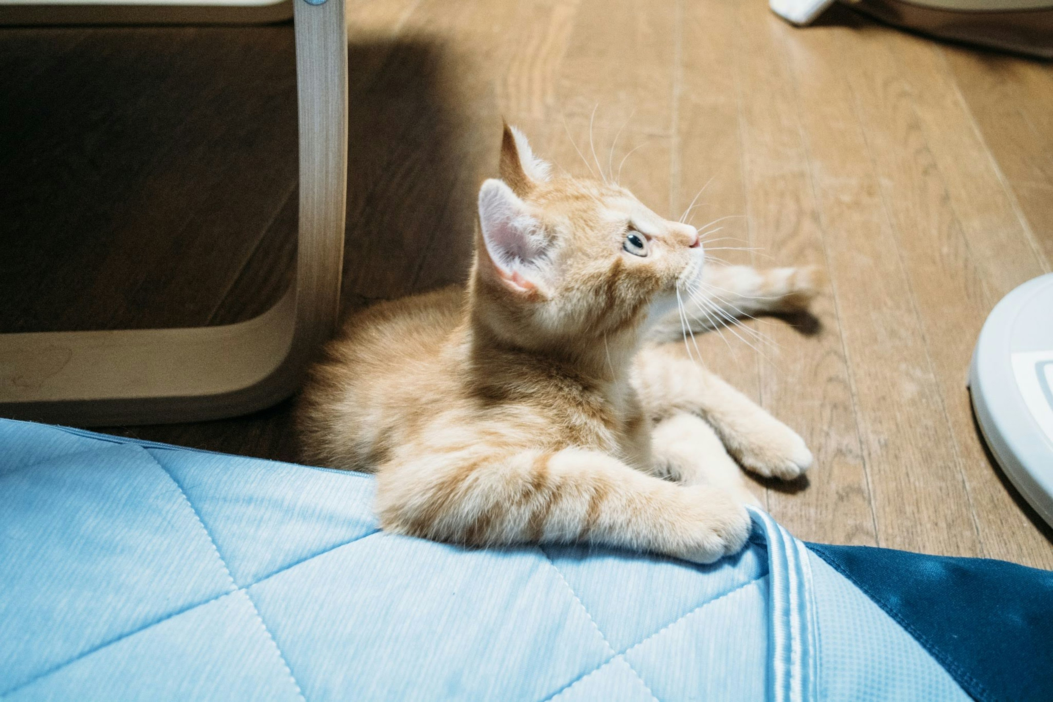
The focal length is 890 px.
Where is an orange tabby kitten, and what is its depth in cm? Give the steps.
Location: (556, 384)
Endpoints: (308, 388), (796, 434)
Size in the image = √((796 - 308)² + (434 - 388)²) = 490 px
True size ≈ 22.0 cm
Distance = focal length × true size / size in the image = 890 × 22.0 / 490 = 40.0 cm
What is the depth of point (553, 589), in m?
0.344
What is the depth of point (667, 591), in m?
0.347
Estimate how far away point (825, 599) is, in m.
0.336
